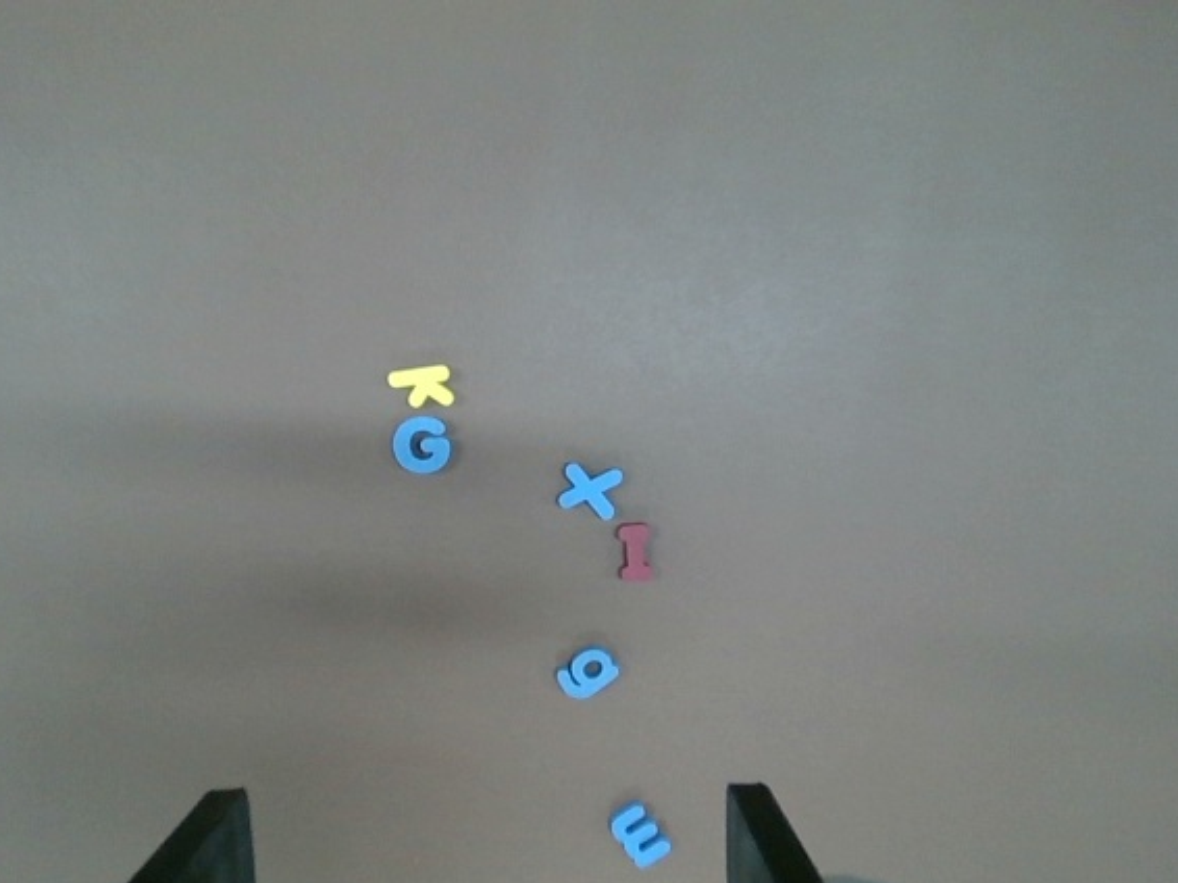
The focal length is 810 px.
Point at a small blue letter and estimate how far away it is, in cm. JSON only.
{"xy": [421, 446], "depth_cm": 45.7}
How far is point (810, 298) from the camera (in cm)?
43.9
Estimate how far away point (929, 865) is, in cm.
49.7
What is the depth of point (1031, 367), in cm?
44.2
